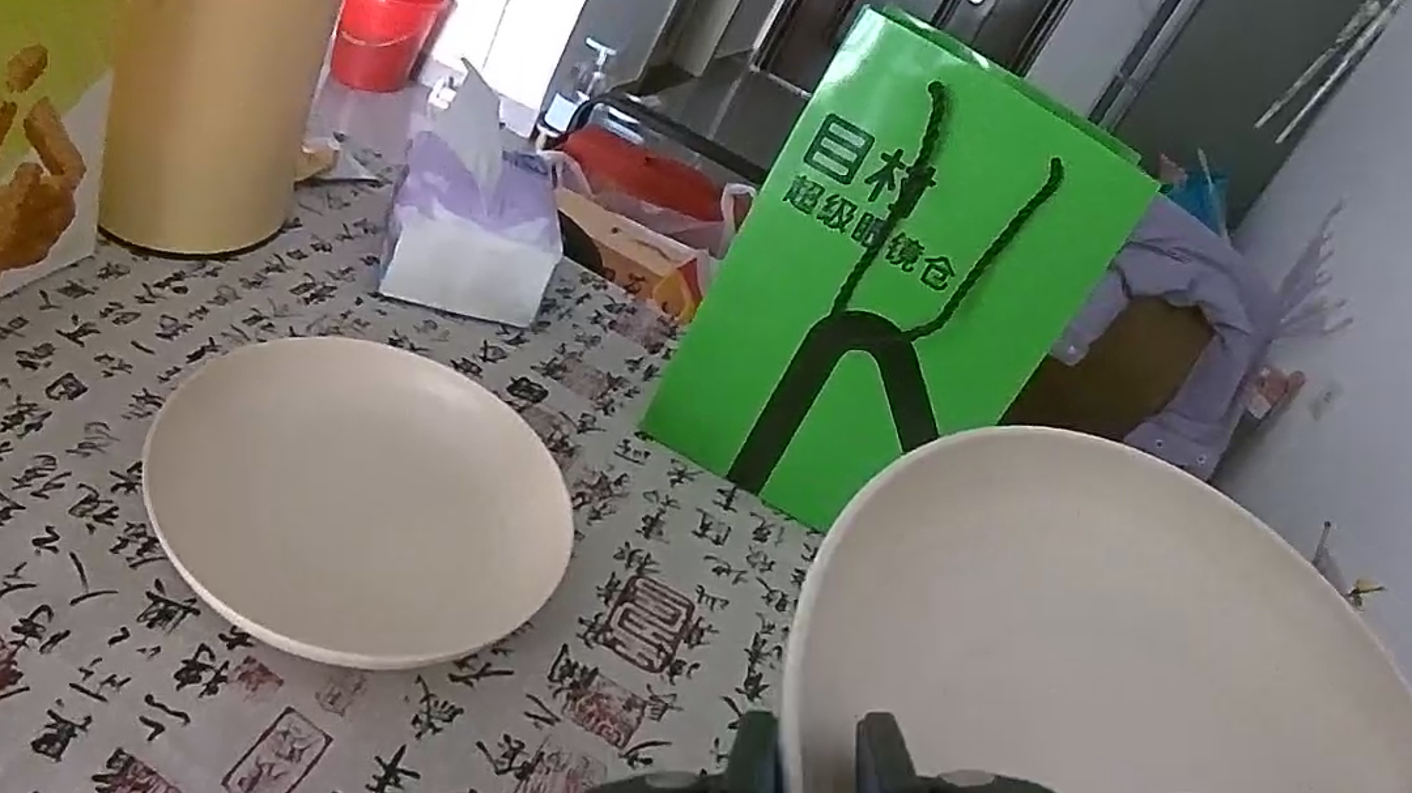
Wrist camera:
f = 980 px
So how far away from us is the shallow cream bowl in this picture, in cm? A rough figure will do.
about 43 centimetres
So how far away from us is the bag in this picture, in cm? A rough figure will do.
about 52 centimetres
23 centimetres wide hole, the bag pass or not
Return a boolean.
true
